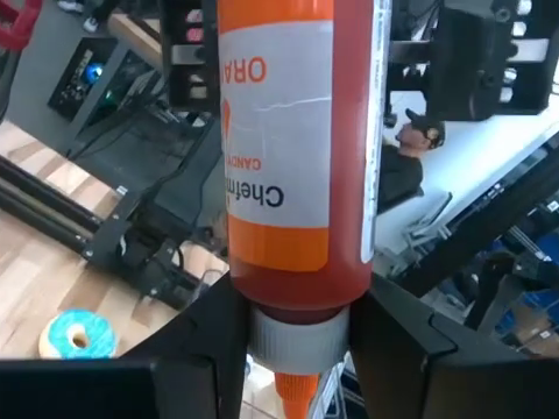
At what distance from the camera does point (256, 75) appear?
6.9 centimetres

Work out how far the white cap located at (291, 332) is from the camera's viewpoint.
8.4 centimetres

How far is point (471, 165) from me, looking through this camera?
431.4 centimetres

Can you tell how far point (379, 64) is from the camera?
7.3 centimetres

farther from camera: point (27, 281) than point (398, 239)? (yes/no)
no

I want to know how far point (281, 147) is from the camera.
7.2 centimetres

